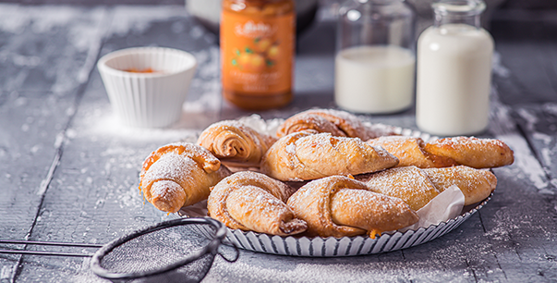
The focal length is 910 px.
> Hey, how wide's the white ceramic ramekin at 147,86?
about 3.0in
> Whats the length of the croissant at 322,157
about 3.7in
> How much is the distance from the sieve mesh at 156,249 to the white ceramic ramekin at 147,86?
about 9.2in
> What's the physical length of the sieve mesh at 156,249?
about 3.1in
> Which lies at the greater depth: the white ceramic ramekin at 147,86 or the croissant at 322,157?
the white ceramic ramekin
> What's the depth of the sieve mesh at 156,249 in this frame?
about 24.4in
